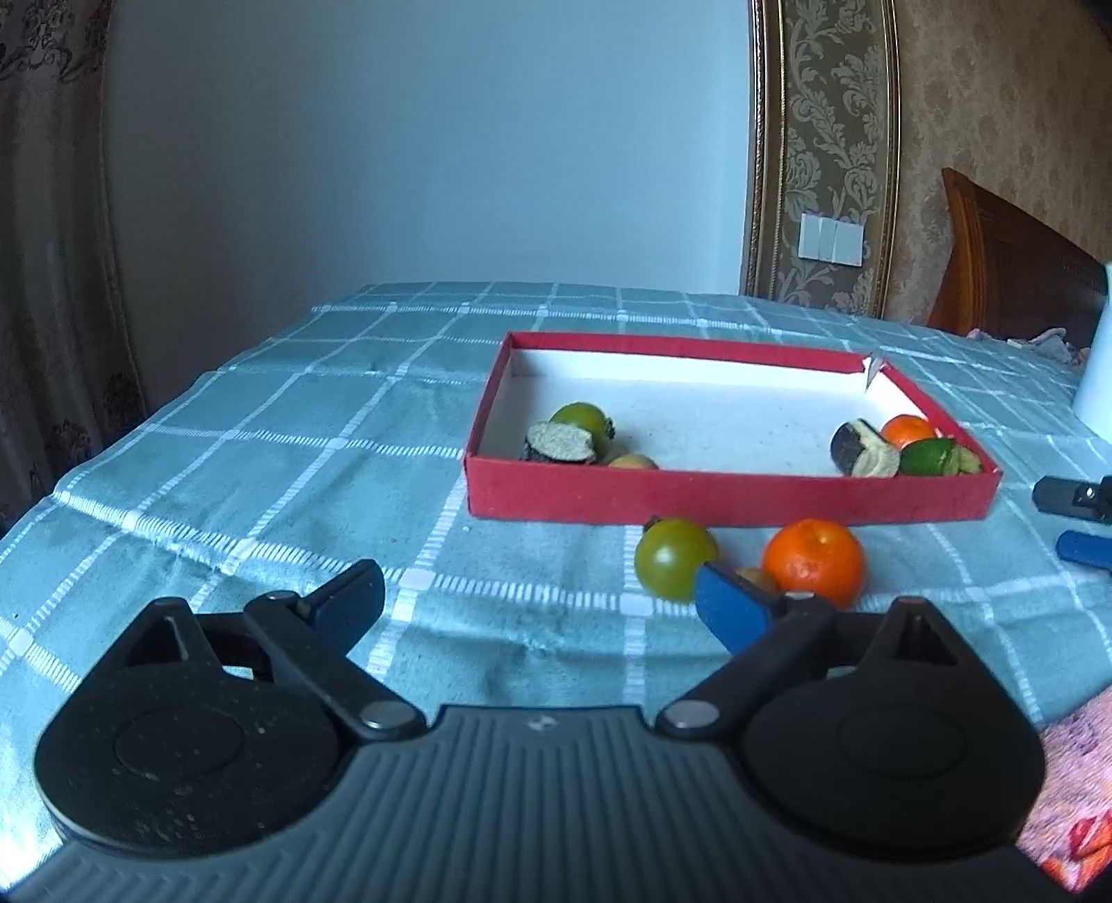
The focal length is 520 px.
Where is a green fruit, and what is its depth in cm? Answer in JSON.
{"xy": [582, 419], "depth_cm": 26.4}
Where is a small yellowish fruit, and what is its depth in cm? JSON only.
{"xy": [632, 461], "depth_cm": 23.6}
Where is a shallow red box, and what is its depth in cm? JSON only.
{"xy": [729, 493], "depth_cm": 22.2}
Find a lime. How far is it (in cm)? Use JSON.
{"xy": [928, 455], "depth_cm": 22.6}
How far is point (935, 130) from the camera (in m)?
0.820
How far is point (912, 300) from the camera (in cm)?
101.7
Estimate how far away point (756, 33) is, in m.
0.653
